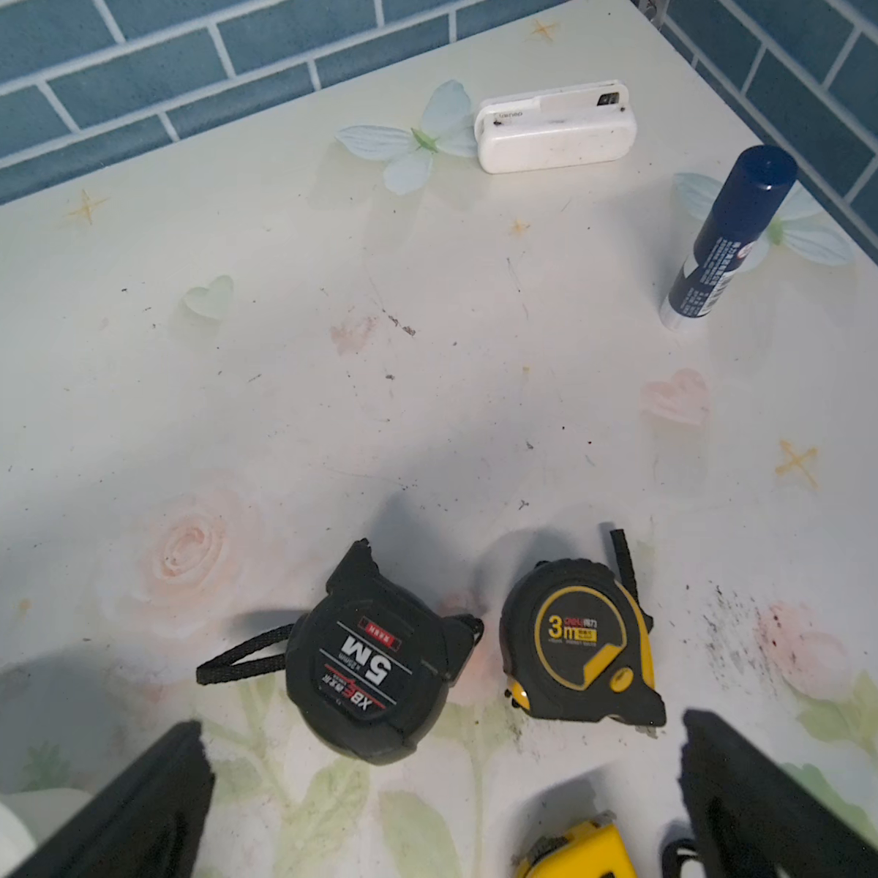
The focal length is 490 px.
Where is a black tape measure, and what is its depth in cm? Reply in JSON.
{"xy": [578, 663], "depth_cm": 20.5}
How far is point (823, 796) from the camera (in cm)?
21.1
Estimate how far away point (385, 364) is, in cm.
30.4
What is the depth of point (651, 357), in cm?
29.3
